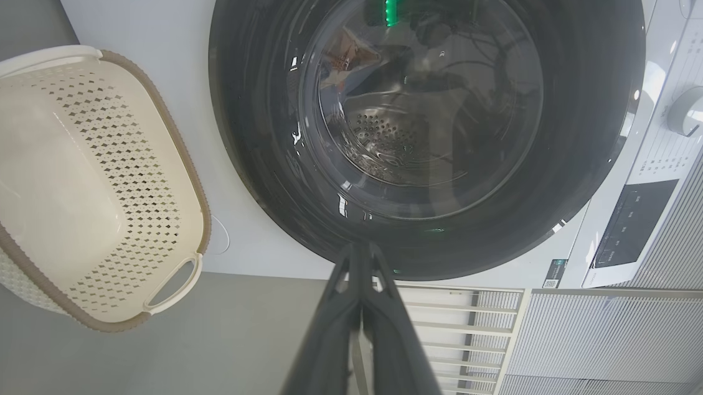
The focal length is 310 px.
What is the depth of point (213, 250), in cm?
52.3
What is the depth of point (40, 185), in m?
0.338
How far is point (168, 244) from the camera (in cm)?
43.6
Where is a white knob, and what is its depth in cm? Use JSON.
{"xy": [697, 109], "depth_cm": 29.2}
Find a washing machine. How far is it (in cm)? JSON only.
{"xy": [423, 117], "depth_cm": 37.4}
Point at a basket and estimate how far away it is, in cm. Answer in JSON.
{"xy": [91, 218], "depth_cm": 39.8}
